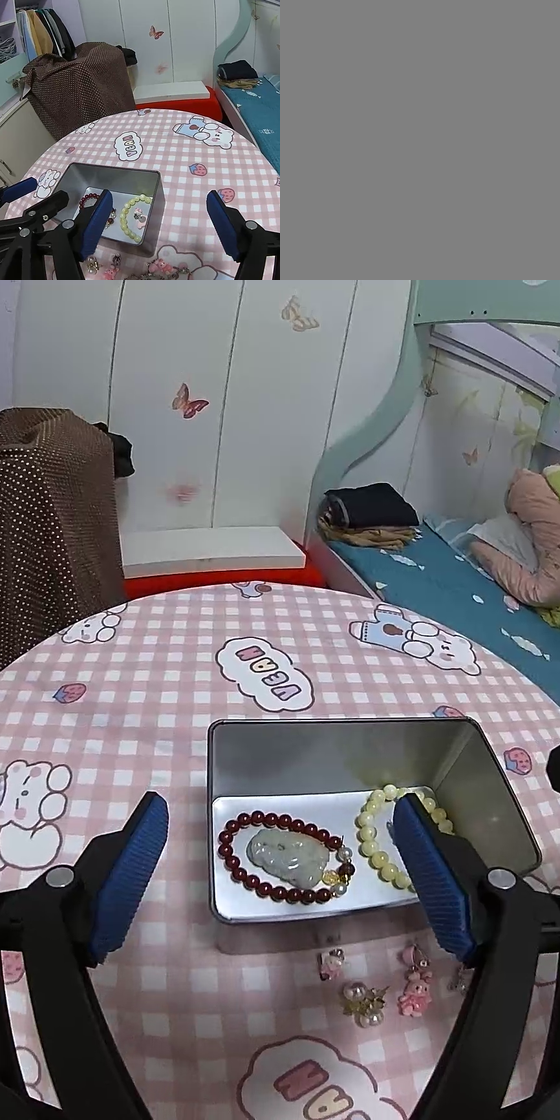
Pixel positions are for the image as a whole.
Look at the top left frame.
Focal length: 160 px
Relative to the camera, the small pink charm at 138,217 sits at a depth of 21.4 centimeters.
The pink checked cloth at 184,148 and the small pink charm at 138,217 sit about 16.0 centimeters from each other.
Measured in 3D, the distance from the tin at 116,175 to pixel 126,22 is 139.3 centimeters.
The pink checked cloth at 184,148 appears at a camera distance of 30.8 centimeters.
